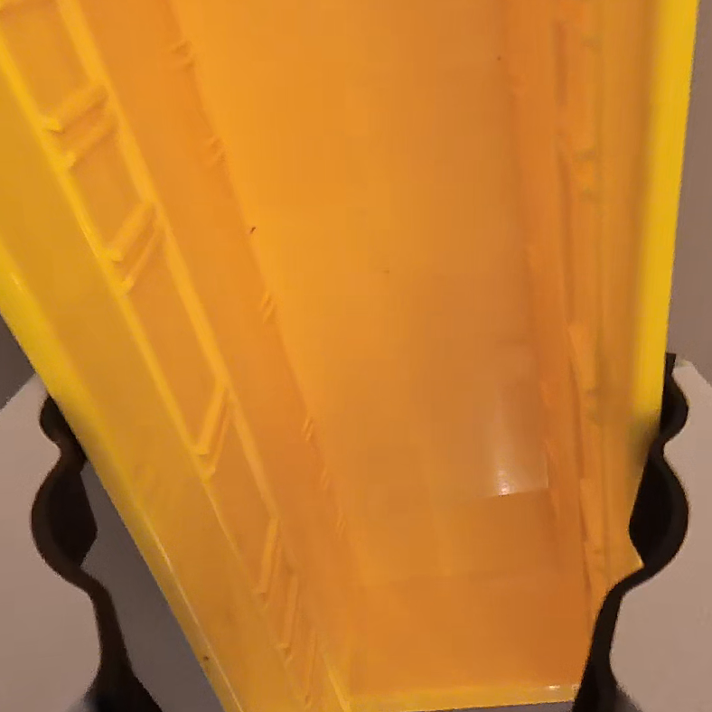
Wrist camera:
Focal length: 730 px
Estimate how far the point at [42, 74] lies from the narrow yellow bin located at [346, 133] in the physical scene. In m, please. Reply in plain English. Straight-line distance, the narrow yellow bin located at [346, 133] to the point at [42, 74]: 0.093 m.
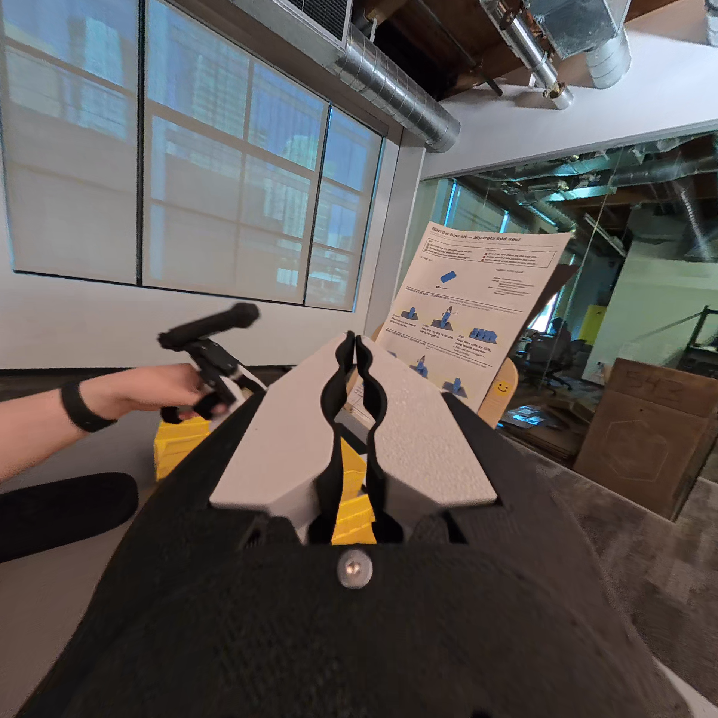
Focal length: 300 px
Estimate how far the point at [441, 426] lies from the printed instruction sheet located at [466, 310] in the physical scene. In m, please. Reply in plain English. Straight-line distance, the printed instruction sheet located at [466, 310] to the point at [441, 426]: 0.514 m.
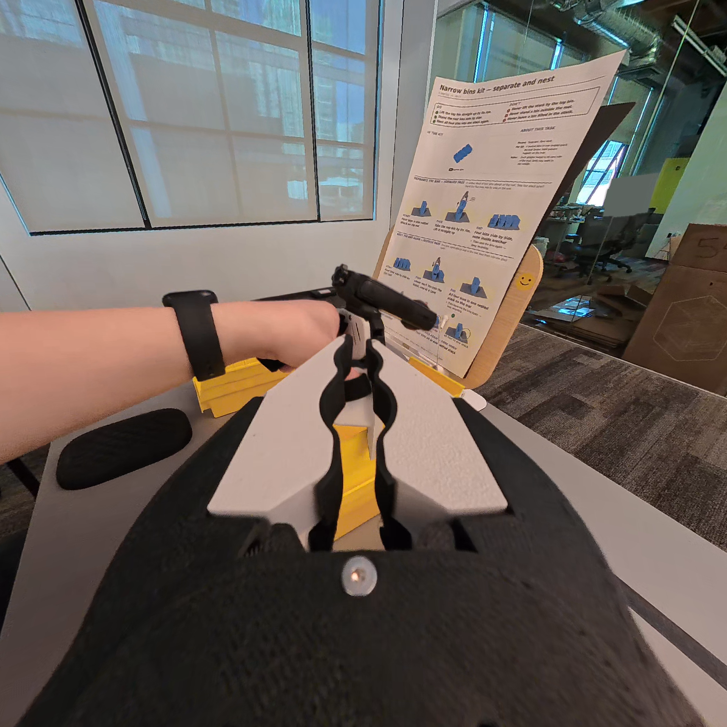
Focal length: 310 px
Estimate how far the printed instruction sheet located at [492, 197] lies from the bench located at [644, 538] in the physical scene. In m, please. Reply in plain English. Straight-line distance, the bench located at [644, 538] to the printed instruction sheet located at [492, 197]: 0.527 m.
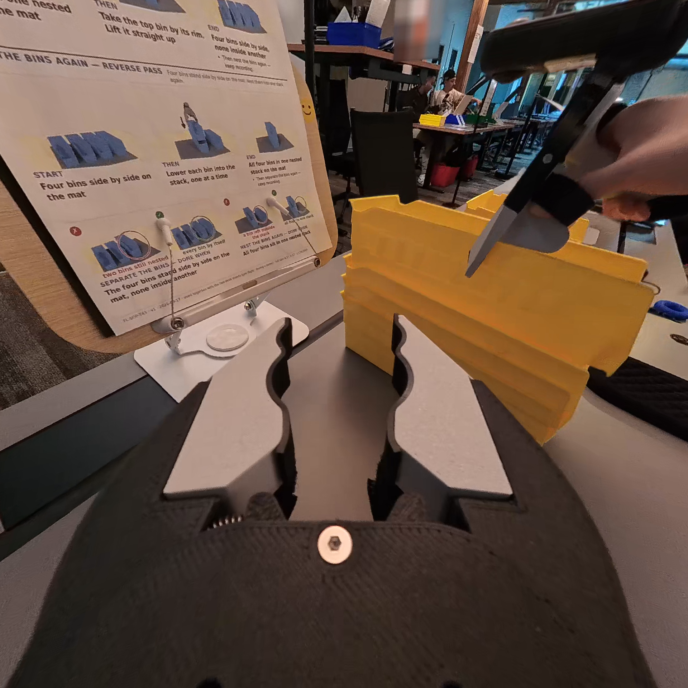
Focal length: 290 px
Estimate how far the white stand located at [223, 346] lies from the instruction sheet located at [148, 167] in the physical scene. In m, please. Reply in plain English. Straight-line distance, the instruction sheet located at [148, 167] to the white stand located at [223, 346]: 0.242 m.
